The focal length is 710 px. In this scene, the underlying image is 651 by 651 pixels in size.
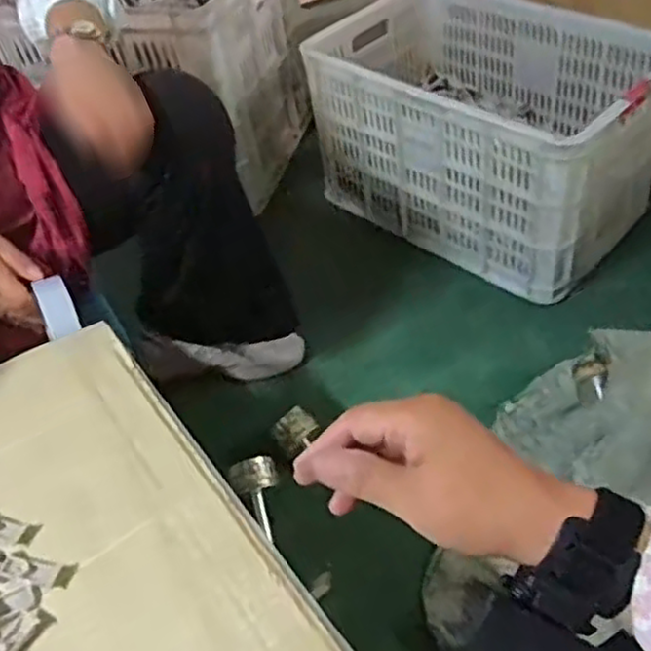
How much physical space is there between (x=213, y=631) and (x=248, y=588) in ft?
0.128

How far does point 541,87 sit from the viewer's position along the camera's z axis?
4.184 ft

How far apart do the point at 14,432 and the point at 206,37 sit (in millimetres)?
674

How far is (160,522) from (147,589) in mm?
56

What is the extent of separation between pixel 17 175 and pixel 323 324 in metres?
0.462

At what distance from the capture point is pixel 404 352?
1.118 metres

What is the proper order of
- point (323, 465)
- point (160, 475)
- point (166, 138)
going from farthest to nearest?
point (166, 138) → point (160, 475) → point (323, 465)

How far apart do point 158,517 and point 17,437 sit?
0.185m

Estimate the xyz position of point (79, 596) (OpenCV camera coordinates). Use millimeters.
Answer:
(-192, 213, 579)

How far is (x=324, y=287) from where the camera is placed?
1105mm

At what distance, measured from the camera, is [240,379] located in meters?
1.074

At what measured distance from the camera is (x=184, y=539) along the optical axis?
60.1cm

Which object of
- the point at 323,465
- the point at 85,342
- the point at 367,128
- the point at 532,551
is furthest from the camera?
the point at 367,128

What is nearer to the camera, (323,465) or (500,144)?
(323,465)

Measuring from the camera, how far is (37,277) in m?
0.841

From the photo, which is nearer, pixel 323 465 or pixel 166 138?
pixel 323 465

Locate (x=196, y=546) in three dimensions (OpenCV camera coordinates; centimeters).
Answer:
(-10.4, 18.0, 59.6)

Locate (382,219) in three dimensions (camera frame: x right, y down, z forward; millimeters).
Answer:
(107, -195, 1304)

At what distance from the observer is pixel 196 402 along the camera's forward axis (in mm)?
1062

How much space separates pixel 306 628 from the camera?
536mm

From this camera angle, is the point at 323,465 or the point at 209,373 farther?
the point at 209,373

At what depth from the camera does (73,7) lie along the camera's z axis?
2.712 feet

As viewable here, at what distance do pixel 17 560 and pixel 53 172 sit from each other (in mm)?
472
